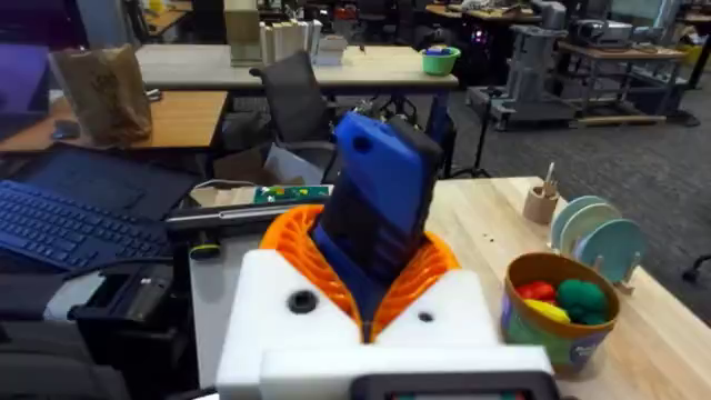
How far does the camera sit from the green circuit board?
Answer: 33.3 inches
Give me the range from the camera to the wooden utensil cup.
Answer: 32.2 inches
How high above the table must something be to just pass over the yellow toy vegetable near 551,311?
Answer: 3.4 inches
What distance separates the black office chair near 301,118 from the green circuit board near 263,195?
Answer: 39.4 inches
